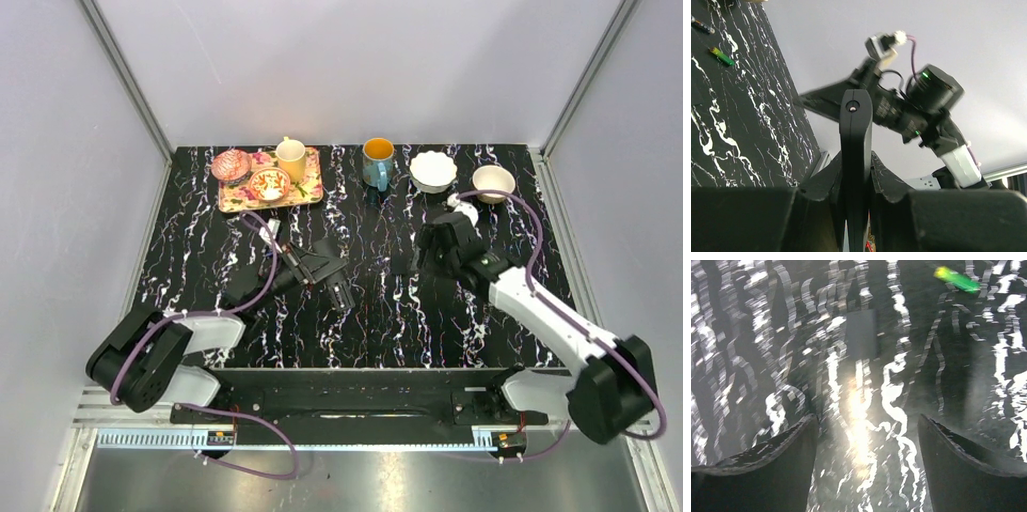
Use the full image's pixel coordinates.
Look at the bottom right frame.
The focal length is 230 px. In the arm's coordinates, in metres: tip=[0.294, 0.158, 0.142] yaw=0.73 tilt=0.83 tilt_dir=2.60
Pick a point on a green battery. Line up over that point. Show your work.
Green battery: pixel (957, 279)
Spot straight below the gripper: (904, 398)
Gap right in the image ≈ 0.056 m
Gap up in the image ≈ 0.126 m
Image right, in the arm's axes = (cos(yaw), sin(yaw)) = (cos(0.73), sin(0.73)) = (0.745, 0.667)
Image up, in the arm's axes = (-sin(yaw), cos(yaw)) = (-0.667, 0.745)
Move = gap right × image right + gap up × image up = 0.056 × (0.745, 0.667) + 0.126 × (-0.667, 0.745) = (-0.042, 0.131) m
Goal = tip + move = (0.294, 0.158) + (-0.042, 0.131) = (0.252, 0.289) m
Distance to move = √((-0.042)² + 0.131²) = 0.138 m
Lined up before moving (within 0.02 m)? 0.138 ≥ 0.02, so no
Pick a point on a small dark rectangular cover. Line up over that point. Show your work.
Small dark rectangular cover: pixel (861, 333)
Spot straight below the gripper: (904, 398)
Gap right in the image ≈ -0.050 m
Gap up in the image ≈ 0.077 m
Image right, in the arm's axes = (cos(yaw), sin(yaw)) = (cos(0.73), sin(0.73)) = (0.745, 0.667)
Image up, in the arm's axes = (-sin(yaw), cos(yaw)) = (-0.667, 0.745)
Move = gap right × image right + gap up × image up = -0.050 × (0.745, 0.667) + 0.077 × (-0.667, 0.745) = (-0.089, 0.024) m
Goal = tip + move = (0.294, 0.158) + (-0.089, 0.024) = (0.205, 0.182) m
Distance to move = √((-0.089)² + 0.024²) = 0.092 m
Lined up before moving (within 0.02 m)? 0.092 ≥ 0.02, so no
